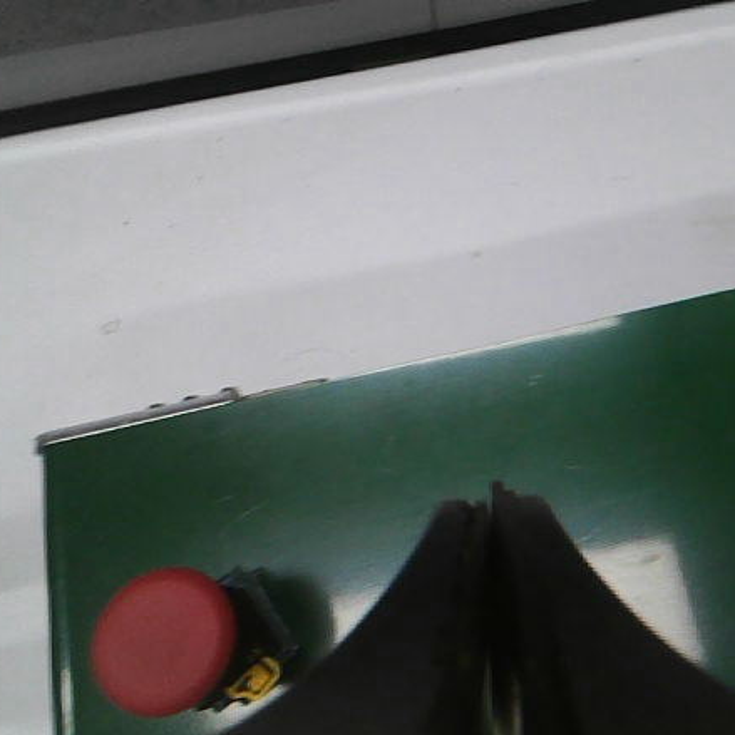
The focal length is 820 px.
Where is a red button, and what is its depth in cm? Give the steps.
Location: (166, 635)
Opposite edges: (117, 594), (211, 689)
Apparent size = sqrt((211 - 117)^2 + (689 - 594)^2) = 134 px
Actual size: about 3.7 cm
Depth = focal length * actual size / apparent size = 820 * 3.7 / 134 = 22.6 cm
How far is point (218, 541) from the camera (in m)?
0.300
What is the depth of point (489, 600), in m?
0.109
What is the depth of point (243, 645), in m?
0.246
